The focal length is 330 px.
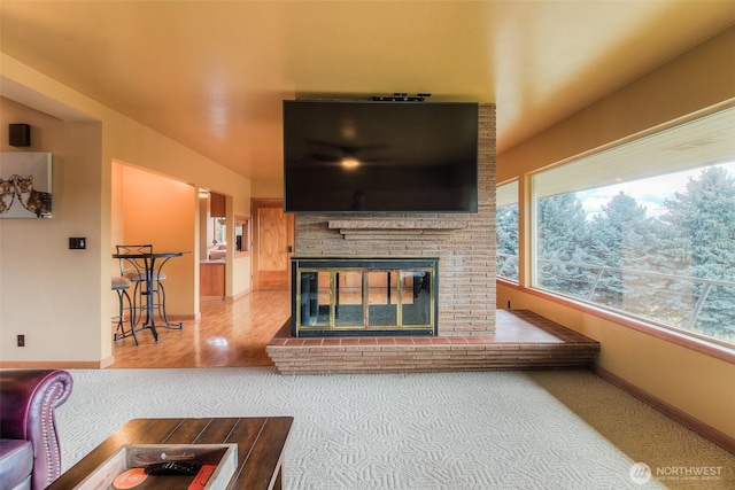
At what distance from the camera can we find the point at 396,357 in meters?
3.05

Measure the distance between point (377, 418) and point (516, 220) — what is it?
156 inches

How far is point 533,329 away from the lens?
3.50 m

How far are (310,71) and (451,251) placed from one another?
6.87 ft

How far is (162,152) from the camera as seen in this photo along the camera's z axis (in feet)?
13.6

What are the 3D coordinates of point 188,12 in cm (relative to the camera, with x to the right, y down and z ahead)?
(-104, -135, 191)

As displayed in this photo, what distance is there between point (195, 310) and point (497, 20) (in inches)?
204

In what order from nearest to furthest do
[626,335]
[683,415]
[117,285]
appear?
1. [683,415]
2. [626,335]
3. [117,285]

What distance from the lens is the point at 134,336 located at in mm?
3922

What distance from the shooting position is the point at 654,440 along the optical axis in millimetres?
2080

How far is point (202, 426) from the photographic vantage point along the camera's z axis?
57.0 inches

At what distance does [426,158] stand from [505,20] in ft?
4.26

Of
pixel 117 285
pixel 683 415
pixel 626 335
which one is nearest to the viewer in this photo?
pixel 683 415

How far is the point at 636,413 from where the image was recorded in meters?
2.40

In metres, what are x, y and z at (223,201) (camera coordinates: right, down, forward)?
(-2.88, -0.87, 6.59)

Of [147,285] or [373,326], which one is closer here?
[373,326]

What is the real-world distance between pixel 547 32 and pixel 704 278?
2.10 m

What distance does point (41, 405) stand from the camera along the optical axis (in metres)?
1.46

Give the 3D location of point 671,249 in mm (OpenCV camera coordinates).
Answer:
(2470, 37, 2684)

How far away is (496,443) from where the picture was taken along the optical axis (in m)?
2.04

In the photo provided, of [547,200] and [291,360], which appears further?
[547,200]

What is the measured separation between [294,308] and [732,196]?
3.45m

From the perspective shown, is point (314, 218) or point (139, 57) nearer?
point (139, 57)
